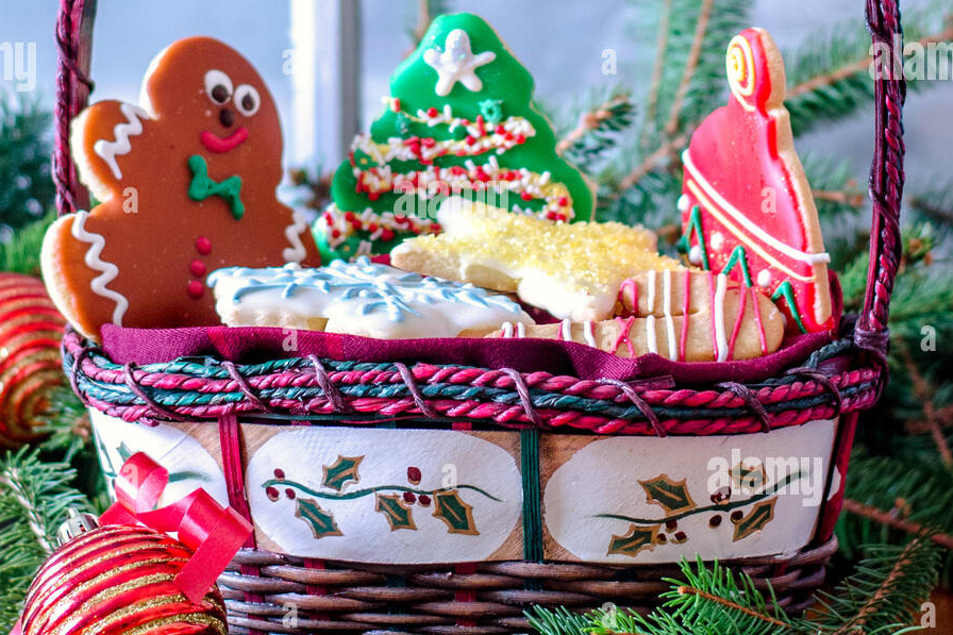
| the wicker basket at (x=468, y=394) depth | 65.5cm |
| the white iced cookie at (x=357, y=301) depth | 70.3cm |
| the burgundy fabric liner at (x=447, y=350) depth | 67.4cm |
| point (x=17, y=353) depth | 79.1cm |
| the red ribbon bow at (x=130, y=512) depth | 69.2cm |
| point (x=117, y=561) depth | 66.0cm |
